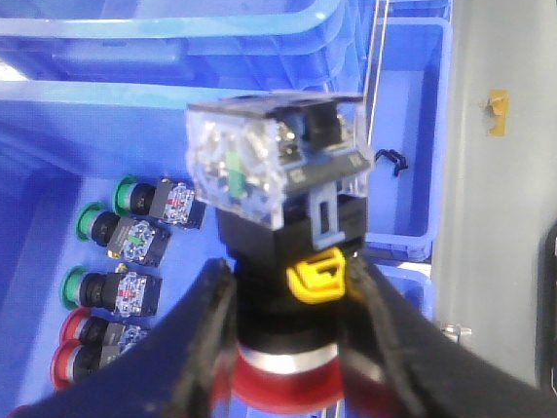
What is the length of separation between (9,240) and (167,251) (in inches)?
6.01

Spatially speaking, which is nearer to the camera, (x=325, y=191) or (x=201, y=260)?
(x=325, y=191)

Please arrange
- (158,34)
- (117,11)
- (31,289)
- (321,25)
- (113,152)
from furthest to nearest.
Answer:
(117,11) → (31,289) → (113,152) → (158,34) → (321,25)

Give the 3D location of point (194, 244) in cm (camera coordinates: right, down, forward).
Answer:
(-7.6, 3.1, 43.3)

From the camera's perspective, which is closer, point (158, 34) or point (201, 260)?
point (158, 34)

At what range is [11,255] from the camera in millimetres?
462

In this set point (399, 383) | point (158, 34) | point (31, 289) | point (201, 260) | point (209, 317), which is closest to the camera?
point (399, 383)

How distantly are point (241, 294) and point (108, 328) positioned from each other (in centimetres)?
31.5

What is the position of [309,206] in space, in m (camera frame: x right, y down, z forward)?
(0.007, -0.001, 0.104)

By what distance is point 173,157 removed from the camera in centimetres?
37.2

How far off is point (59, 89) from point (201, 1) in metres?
0.258

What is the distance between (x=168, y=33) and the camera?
0.996ft

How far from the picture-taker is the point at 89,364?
368 mm

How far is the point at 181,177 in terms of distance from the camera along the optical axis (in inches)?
16.57

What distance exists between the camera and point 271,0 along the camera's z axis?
49.3cm

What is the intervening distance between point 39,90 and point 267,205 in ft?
0.910

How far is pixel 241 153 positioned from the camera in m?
0.102

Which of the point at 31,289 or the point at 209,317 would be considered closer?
the point at 209,317

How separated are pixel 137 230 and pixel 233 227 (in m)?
0.322

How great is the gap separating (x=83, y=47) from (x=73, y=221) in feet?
0.631

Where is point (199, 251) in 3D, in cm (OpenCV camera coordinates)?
(-7.1, 3.8, 42.9)

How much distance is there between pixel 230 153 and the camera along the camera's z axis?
4.16 inches

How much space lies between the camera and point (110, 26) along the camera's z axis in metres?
0.317
